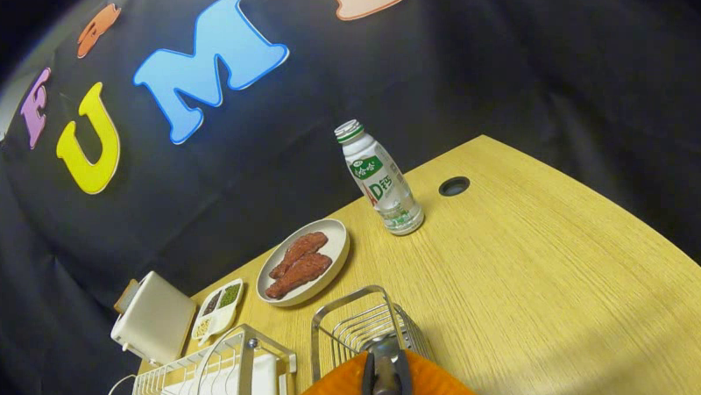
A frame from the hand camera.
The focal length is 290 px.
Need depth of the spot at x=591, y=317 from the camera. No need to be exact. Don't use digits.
fifteen centimetres
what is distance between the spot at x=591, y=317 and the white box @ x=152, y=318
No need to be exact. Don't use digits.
seventy-two centimetres
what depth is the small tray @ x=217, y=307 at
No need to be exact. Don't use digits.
fifty-two centimetres
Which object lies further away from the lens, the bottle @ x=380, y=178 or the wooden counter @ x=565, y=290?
the bottle
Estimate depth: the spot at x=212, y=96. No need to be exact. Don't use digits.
fifty-four centimetres
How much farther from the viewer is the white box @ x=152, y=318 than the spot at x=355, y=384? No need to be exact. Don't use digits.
thirty-six centimetres
